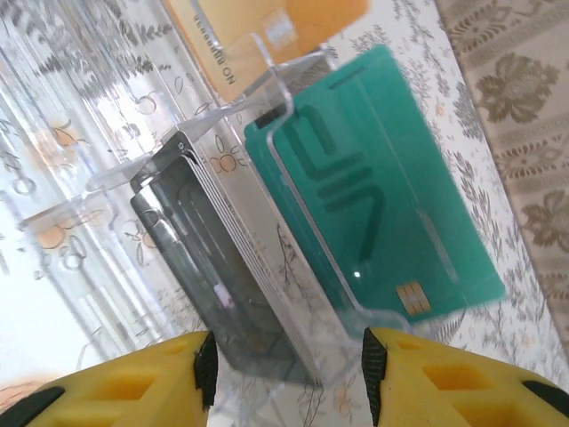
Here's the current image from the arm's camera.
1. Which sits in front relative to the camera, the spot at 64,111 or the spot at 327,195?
the spot at 327,195
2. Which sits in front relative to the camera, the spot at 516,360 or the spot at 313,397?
the spot at 313,397
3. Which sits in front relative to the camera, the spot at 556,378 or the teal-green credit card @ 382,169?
the teal-green credit card @ 382,169
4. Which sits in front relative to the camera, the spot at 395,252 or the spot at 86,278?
the spot at 395,252
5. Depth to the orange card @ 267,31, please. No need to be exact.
10 centimeters
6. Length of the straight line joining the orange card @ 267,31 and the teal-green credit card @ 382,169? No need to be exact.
5 centimeters
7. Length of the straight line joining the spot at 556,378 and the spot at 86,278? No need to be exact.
42 centimeters
